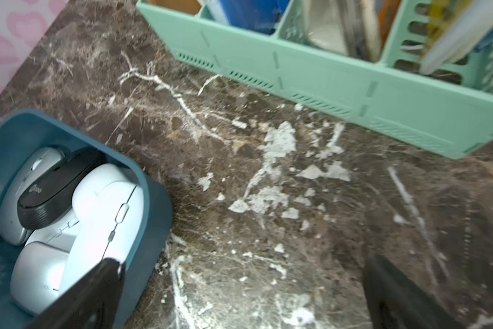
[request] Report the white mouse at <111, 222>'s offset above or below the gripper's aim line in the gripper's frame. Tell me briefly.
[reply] Move the gripper 7.6 cm down.
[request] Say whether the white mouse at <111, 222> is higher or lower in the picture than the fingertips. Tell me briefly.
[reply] The white mouse at <111, 222> is higher in the picture.
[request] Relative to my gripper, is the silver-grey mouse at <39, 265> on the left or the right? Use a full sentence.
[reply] Relative to my fingers, the silver-grey mouse at <39, 265> is on my left.
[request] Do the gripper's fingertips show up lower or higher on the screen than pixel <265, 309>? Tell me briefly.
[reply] The gripper's fingertips are higher in the picture.
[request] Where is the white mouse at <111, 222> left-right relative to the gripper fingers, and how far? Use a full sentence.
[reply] The side-to-side move that centers the gripper on the white mouse at <111, 222> is 11.1 cm left.
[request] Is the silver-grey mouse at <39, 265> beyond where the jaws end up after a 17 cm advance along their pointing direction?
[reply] no
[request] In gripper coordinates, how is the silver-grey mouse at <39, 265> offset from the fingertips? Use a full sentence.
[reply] Move the gripper 18.8 cm left, 12.3 cm down and 9.2 cm forward.
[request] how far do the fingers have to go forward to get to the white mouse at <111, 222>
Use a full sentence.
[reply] Along the tool axis, the white mouse at <111, 222> sits beyond the tool tip by 9.6 cm.
